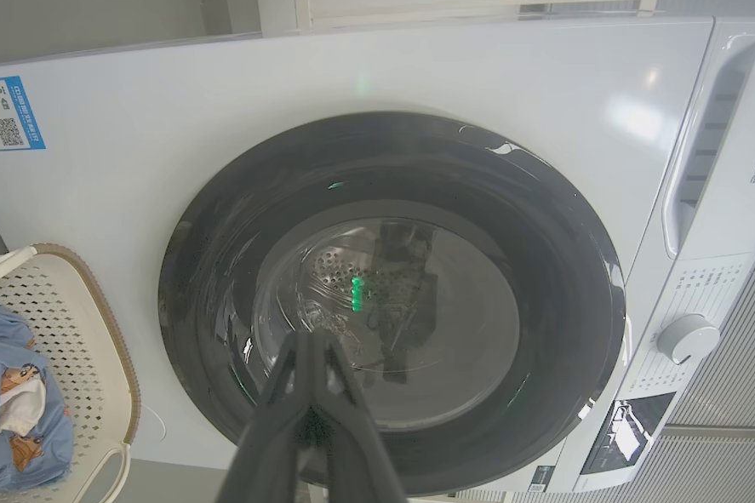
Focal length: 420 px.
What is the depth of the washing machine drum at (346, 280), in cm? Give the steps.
Actual size ≈ 43.6 cm
Edges: (175, 229), (614, 362)
Size in the image = √((614 - 175)² + (362 - 229)²) = 459 px
Distance from the camera = focal length × actual size / size in the image = 420 × 43.6 / 459 = 39.9 cm
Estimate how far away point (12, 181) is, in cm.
41.6
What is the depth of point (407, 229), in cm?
42.7
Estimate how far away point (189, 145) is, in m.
0.373
